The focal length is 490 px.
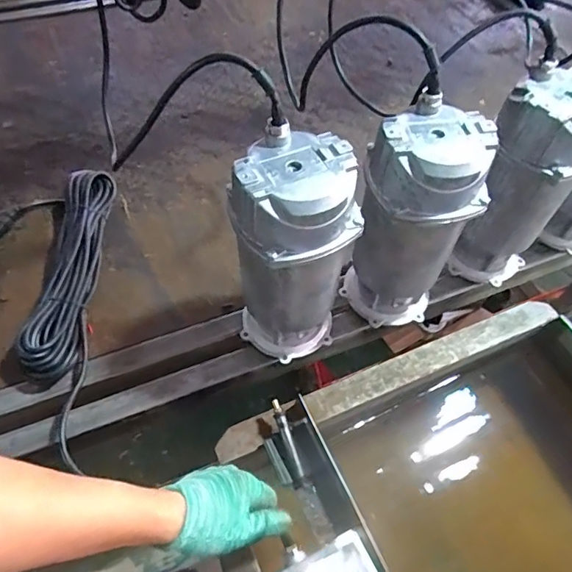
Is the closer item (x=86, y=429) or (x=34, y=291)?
(x=86, y=429)

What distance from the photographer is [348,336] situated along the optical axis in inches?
28.43

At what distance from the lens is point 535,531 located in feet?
2.464

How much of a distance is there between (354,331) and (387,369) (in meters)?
0.075

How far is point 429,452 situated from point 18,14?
1297 mm

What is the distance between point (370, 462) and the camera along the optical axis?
844 millimetres

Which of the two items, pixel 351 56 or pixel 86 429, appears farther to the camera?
pixel 351 56

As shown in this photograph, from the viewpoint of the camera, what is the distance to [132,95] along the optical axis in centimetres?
98.5

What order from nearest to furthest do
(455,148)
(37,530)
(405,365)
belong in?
(37,530), (455,148), (405,365)

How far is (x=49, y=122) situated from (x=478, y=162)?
0.829 meters

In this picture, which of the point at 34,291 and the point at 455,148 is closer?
the point at 455,148

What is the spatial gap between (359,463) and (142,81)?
852 mm

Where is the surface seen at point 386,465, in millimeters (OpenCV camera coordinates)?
(172, 308, 841)

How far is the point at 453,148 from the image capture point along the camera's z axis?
1.659ft

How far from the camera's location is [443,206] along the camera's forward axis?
52.5cm

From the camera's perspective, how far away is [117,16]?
118.0cm

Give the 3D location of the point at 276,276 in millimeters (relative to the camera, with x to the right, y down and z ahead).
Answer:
(-11, -10, 534)

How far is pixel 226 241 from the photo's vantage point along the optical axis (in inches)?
31.69

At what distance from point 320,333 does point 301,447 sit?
164 millimetres

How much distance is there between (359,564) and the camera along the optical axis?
1.495 ft

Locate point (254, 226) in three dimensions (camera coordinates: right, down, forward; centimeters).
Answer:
(-3.1, -5.9, 48.6)

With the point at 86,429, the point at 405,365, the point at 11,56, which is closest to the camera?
the point at 86,429

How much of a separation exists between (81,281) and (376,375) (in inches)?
17.07
